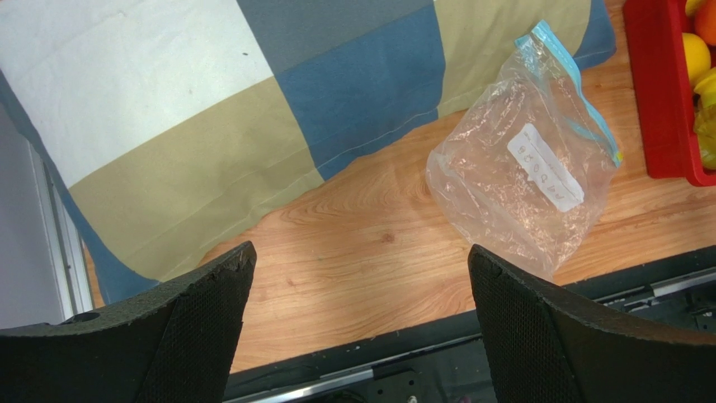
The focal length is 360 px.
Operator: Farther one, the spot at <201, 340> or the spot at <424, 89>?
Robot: spot at <424, 89>
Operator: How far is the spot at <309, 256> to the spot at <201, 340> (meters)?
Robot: 0.35
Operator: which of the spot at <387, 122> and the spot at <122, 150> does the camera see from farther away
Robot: spot at <387, 122>
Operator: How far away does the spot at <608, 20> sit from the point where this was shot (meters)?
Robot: 0.43
